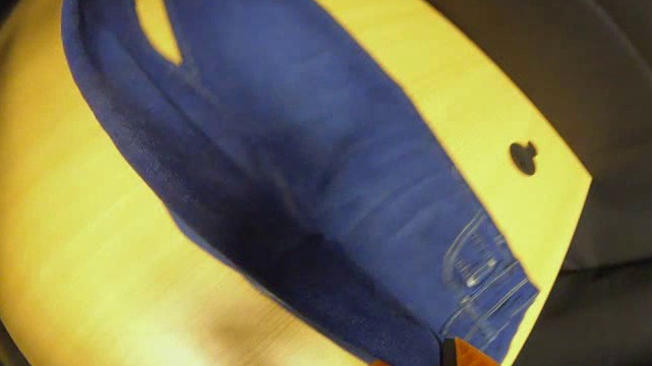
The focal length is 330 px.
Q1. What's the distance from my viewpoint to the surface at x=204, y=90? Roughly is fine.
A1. Approx. 26 centimetres.

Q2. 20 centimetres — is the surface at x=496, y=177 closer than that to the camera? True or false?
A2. False.

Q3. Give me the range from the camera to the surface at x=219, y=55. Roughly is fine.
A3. Approx. 28 centimetres.

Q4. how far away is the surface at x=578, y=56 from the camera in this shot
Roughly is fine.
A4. Approx. 32 centimetres.

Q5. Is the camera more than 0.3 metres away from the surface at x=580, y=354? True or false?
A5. True.

